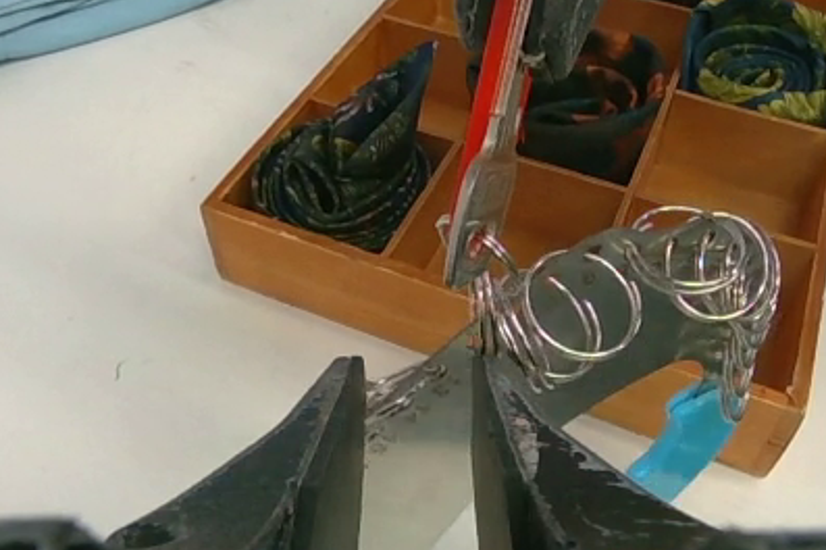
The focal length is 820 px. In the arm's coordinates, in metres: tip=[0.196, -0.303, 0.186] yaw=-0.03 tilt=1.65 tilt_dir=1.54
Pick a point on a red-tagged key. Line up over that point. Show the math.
Red-tagged key: pixel (494, 82)
Spot straight below the gripper: (418, 430)
Error right in the picture ~ 0.012 m
Error up in the picture ~ 0.005 m
Picture right, in the arm's axes = (cos(yaw), sin(yaw)) = (cos(-0.03), sin(-0.03)) = (1.000, -0.030)
Picture up, in the arm's axes = (-sin(yaw), cos(yaw)) = (0.030, 1.000)
Move = error right * picture right + error up * picture up = 0.012 * (1.000, -0.030) + 0.005 * (0.030, 1.000) = (0.012, 0.005) m
Target = tip + move = (0.196, -0.303) + (0.012, 0.005) = (0.208, -0.298) m
Distance to move = sqrt(0.012**2 + 0.005**2) = 0.013 m
Lined up before moving (within 0.02 m)? 0.013 < 0.02, so yes
